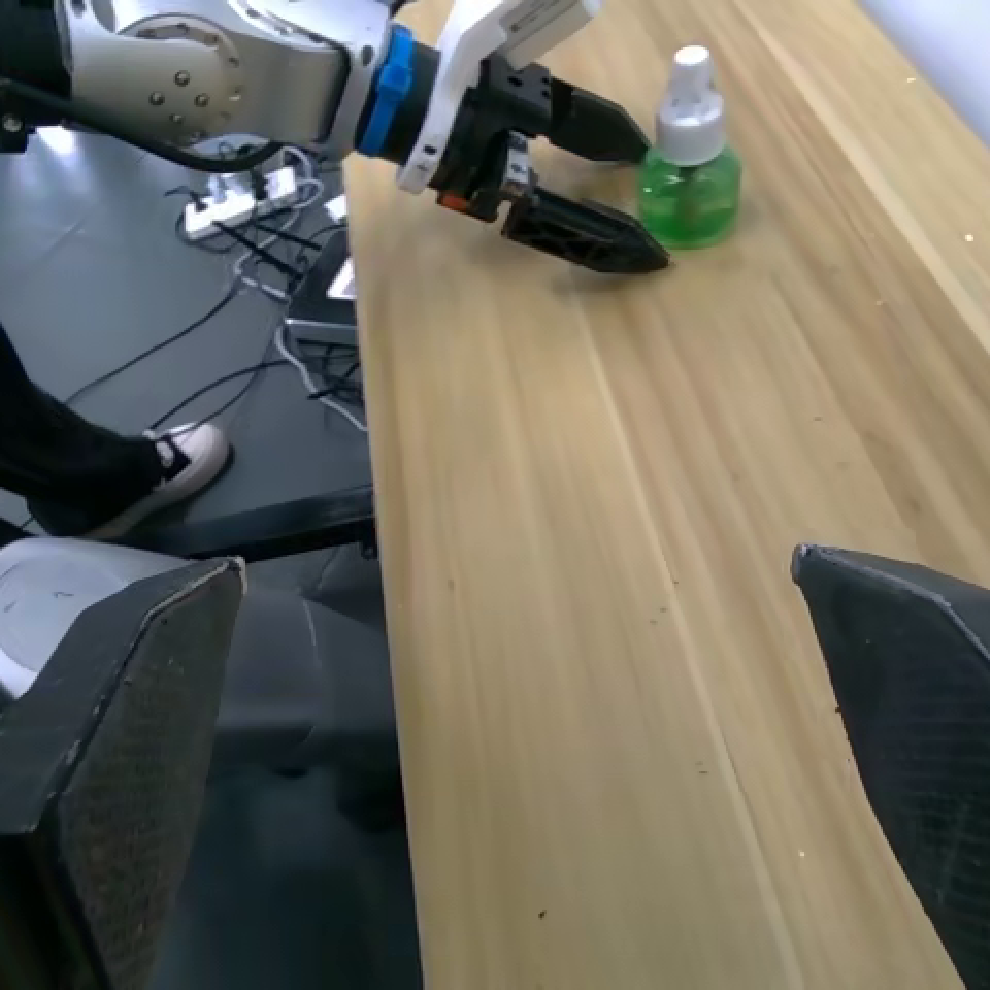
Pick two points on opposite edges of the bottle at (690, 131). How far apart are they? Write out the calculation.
Actual size ≈ 7.7 cm
Endpoints: (690, 46), (690, 246)
Size in pixels = 246 - 46 = 200 px
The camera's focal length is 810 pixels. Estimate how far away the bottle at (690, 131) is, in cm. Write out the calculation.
Distance = focal length × actual size / size in pixels = 810 × 7.7 / 200 = 31.2 cm
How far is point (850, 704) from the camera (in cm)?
9.2
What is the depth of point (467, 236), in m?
0.38
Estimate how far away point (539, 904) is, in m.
0.22
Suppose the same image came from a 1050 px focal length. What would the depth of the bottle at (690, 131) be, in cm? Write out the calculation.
Distance = focal length × actual size / size in pixels = 1050 × 7.7 / 200 = 40.4 cm
